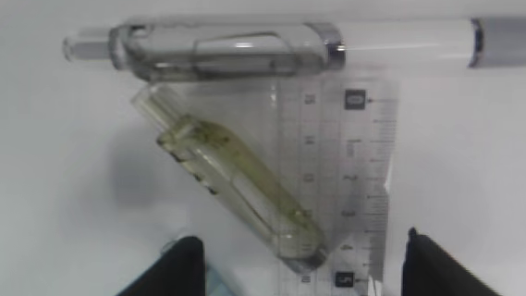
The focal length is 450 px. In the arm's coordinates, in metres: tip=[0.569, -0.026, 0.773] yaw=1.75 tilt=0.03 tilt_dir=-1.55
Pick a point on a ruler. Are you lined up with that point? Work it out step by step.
Ruler: at (336, 117)
Spot straight below the gripper: (304, 263)
Offset right in the picture ≈ 0.007 m
Offset up in the picture ≈ 0.038 m
Picture right, in the arm's axes = (cos(yaw), sin(yaw)) = (cos(1.75), sin(1.75)) = (-0.178, 0.984)
Picture up, in the arm's axes = (-sin(yaw), cos(yaw)) = (-0.984, -0.178)
Move = offset right × picture right + offset up × picture up = 0.007 × (-0.178, 0.984) + 0.038 × (-0.984, -0.178) = (-0.039, 0.000) m
Target = tip + move = (0.569, -0.026) + (-0.039, 0.000) = (0.530, -0.026) m
Length of the move = √((-0.039)² + 0.000²) = 0.039 m
Lined up (within 0.02 m)? 0.039 ≥ 0.02, so no
